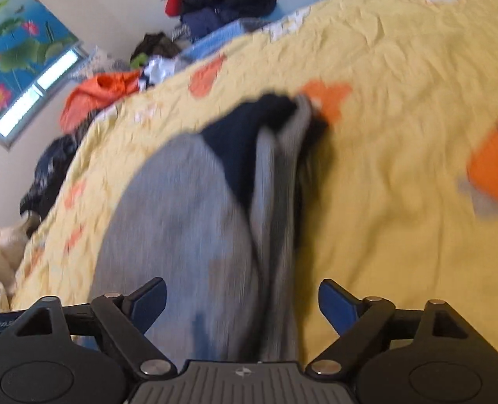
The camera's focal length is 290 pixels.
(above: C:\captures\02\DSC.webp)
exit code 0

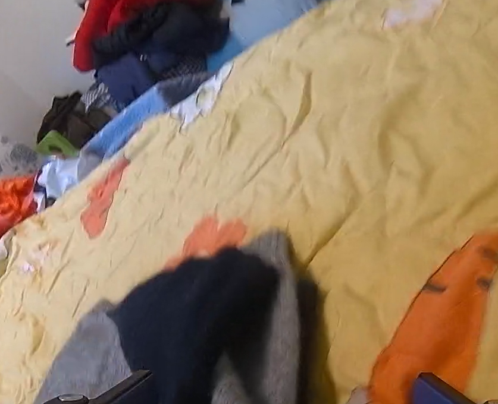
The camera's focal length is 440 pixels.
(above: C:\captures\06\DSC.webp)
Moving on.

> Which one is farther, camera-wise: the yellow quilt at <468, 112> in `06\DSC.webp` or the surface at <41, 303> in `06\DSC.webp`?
the surface at <41, 303> in `06\DSC.webp`
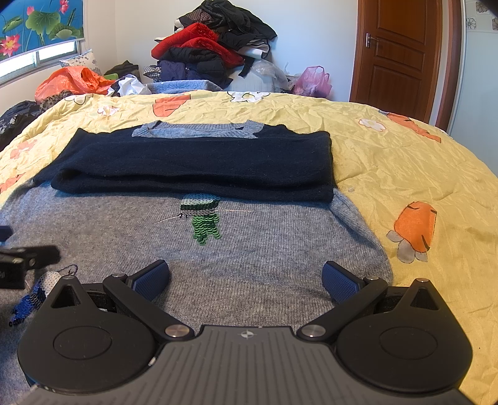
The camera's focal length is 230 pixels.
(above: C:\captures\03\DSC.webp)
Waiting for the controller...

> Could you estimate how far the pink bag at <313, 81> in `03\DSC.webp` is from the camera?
1.632m
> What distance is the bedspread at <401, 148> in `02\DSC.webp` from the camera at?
0.175m
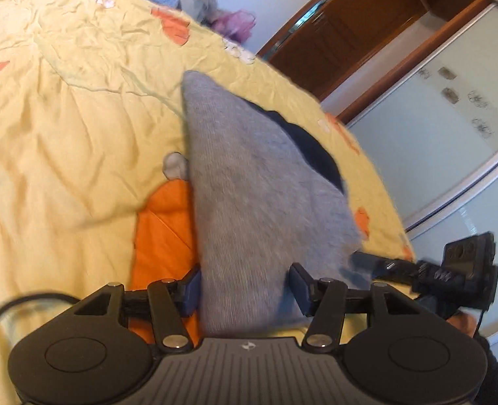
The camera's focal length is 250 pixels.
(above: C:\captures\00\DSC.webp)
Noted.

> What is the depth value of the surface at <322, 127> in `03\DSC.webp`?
0.366m
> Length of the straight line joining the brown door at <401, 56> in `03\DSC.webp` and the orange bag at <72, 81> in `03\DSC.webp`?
2.488m
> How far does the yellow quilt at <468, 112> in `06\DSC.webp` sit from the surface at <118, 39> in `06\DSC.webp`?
1.569m
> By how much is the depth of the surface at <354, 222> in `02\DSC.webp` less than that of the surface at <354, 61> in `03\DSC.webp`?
1.494m
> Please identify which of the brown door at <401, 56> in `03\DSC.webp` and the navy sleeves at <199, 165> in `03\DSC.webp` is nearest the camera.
the navy sleeves
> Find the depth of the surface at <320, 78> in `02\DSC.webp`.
0.297m
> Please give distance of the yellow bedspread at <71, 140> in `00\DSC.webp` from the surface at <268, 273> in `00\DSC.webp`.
0.168m
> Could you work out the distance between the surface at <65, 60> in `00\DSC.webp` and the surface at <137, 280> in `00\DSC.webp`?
0.234m
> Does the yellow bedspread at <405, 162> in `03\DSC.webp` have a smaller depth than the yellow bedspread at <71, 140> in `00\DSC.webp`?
nope
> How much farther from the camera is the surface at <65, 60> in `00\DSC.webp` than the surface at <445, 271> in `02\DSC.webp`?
0.049m
